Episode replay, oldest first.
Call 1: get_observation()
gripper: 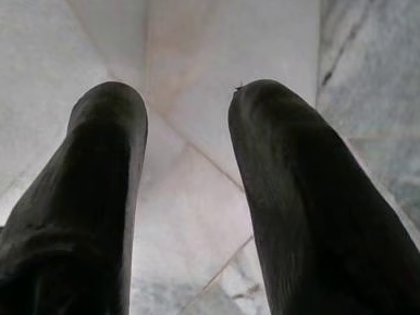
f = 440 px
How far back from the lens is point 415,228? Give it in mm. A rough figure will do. around 724 mm
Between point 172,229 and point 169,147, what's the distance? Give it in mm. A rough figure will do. around 124 mm
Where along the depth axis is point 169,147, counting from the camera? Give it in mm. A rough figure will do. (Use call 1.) around 634 mm
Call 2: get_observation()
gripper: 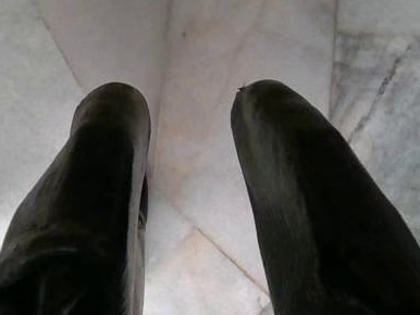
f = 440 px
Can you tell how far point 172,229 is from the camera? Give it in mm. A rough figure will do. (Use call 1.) around 651 mm
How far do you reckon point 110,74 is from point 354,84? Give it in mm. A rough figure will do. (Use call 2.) around 363 mm
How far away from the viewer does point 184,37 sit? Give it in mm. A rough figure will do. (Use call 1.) around 618 mm
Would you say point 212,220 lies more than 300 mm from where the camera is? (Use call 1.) yes
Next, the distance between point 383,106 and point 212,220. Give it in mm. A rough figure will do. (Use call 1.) around 313 mm
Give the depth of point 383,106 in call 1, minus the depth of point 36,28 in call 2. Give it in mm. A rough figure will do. 94 mm
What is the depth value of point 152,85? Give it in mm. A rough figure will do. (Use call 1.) around 619 mm
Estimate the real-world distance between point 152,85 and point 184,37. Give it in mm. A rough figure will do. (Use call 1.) around 82 mm
